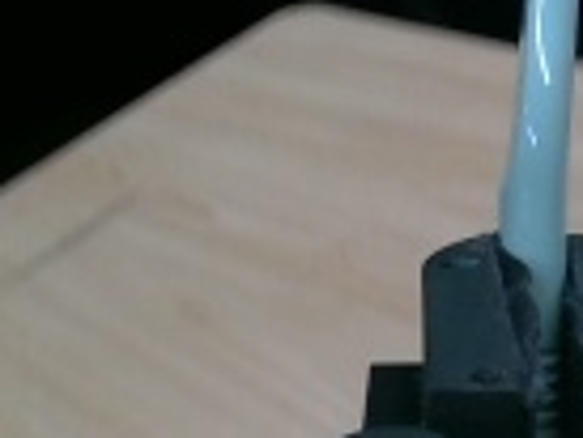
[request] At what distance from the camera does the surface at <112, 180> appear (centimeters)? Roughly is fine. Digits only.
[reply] 51
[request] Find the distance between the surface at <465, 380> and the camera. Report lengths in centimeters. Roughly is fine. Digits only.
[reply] 7
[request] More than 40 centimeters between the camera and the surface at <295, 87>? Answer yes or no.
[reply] Yes.
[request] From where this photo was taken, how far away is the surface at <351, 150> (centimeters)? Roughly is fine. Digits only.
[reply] 48
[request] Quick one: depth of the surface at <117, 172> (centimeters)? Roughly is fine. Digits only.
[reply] 52
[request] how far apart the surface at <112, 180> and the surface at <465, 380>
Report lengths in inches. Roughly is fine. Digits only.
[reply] 18
